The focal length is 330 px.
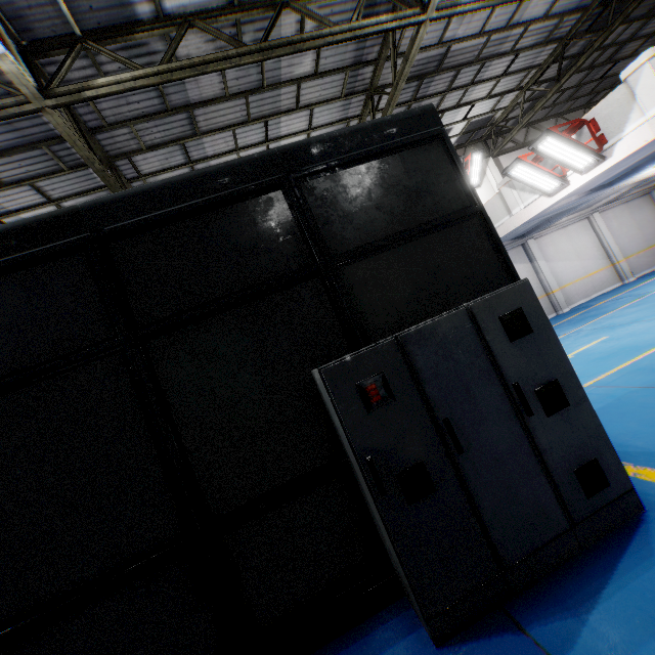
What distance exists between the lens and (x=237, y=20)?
21.4 ft

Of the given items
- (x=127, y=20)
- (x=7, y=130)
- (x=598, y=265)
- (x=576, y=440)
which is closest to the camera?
(x=576, y=440)

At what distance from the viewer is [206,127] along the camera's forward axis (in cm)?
871

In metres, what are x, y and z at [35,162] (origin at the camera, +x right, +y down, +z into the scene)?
(-6.83, -3.87, 7.66)

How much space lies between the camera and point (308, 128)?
10.3 meters

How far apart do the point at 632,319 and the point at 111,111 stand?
13.8 m

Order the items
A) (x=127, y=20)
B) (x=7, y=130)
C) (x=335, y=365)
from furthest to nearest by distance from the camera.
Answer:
(x=7, y=130) → (x=127, y=20) → (x=335, y=365)

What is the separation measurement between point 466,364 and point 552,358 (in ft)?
2.67

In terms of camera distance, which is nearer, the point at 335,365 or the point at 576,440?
the point at 335,365

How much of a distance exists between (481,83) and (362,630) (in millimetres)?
15310

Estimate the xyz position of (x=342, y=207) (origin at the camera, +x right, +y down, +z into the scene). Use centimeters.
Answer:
(16, -131, 357)

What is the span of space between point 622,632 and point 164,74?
876cm

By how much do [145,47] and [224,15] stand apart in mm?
1650

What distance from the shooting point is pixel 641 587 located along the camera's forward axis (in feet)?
7.21

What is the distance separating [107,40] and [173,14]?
1268 mm

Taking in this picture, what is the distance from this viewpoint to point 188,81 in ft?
24.1

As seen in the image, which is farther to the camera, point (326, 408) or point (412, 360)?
point (326, 408)

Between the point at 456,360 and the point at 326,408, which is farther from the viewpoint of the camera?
the point at 326,408

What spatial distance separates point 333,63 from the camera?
27.8ft

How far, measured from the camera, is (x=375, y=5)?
24.5 ft

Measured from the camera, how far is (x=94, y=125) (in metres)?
7.41

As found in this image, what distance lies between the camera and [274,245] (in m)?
3.39

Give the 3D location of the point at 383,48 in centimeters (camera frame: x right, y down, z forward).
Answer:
(145, -726, 852)
